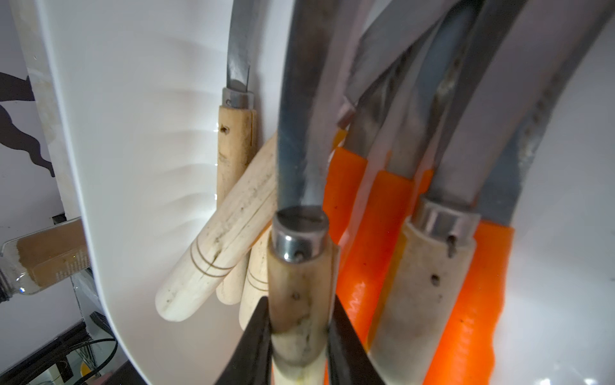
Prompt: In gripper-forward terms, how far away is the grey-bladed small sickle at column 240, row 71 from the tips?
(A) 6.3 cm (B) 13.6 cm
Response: A

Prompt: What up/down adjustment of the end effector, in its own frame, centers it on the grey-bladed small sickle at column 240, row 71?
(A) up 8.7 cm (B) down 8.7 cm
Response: A

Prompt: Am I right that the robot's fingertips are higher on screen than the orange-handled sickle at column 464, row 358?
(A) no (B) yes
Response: B

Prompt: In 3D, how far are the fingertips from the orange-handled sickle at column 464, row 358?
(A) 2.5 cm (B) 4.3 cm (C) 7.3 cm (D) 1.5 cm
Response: C

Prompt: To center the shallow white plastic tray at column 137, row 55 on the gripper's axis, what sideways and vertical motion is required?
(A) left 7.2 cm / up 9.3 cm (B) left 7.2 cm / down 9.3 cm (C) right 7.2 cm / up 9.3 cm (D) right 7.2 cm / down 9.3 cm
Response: A

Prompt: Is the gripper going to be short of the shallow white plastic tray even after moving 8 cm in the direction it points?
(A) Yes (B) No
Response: B

